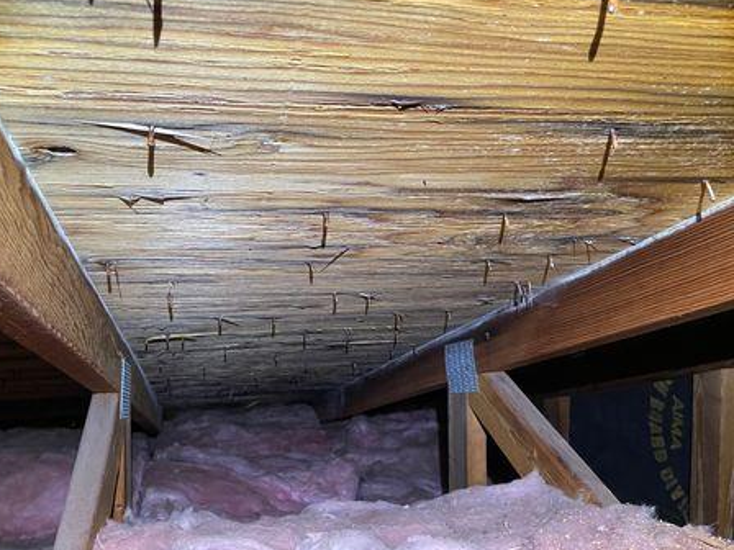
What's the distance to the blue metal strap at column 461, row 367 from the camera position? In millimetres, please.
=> 2083mm
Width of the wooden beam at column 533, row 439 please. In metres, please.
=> 0.094m
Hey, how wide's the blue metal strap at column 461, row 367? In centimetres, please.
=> 5.5cm
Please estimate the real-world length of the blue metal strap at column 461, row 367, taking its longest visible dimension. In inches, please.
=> 3.7in
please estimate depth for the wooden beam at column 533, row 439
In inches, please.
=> 73.4in
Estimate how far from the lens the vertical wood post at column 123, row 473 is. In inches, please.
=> 81.0in
